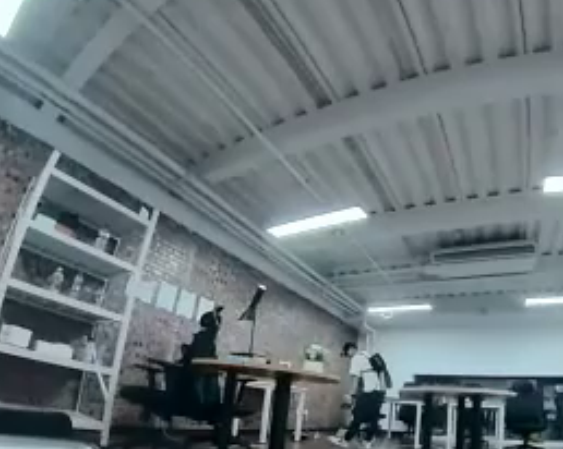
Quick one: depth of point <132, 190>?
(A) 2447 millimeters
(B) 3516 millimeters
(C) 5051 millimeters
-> B
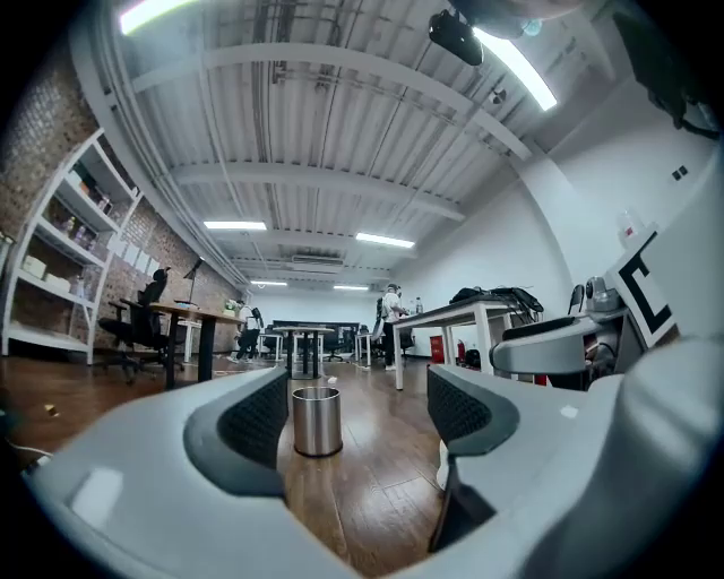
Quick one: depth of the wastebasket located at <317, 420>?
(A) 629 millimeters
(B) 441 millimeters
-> A
